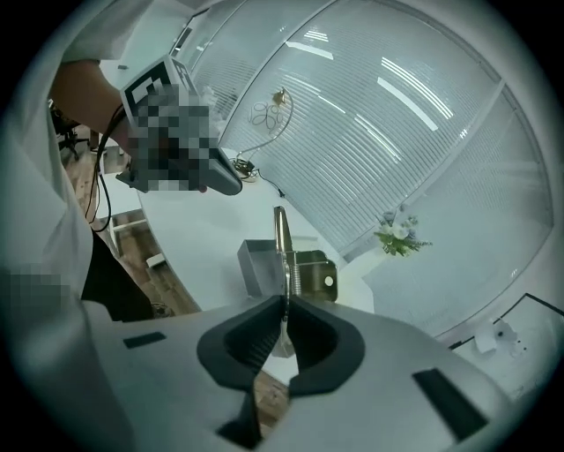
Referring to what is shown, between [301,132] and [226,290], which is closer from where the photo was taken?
[226,290]

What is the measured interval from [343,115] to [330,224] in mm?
536

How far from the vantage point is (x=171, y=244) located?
0.232m

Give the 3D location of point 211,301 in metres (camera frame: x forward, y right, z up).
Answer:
(0.219, -0.138, -0.141)

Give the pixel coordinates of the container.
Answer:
[253,266]

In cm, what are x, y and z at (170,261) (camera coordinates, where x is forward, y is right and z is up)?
(21.2, -22.4, -6.7)

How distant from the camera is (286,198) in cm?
72.6

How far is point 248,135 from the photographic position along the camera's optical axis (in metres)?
0.713

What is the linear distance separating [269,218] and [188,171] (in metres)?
0.382

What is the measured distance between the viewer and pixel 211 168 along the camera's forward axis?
140mm

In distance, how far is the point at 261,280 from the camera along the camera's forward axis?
0.303 m

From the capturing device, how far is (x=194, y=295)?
0.677 ft

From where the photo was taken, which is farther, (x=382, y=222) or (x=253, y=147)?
(x=253, y=147)

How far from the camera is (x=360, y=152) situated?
50.0cm

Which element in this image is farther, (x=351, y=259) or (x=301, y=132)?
(x=351, y=259)

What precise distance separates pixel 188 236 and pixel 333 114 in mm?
745

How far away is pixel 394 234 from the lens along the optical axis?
0.328 metres

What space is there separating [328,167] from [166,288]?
118.7 cm
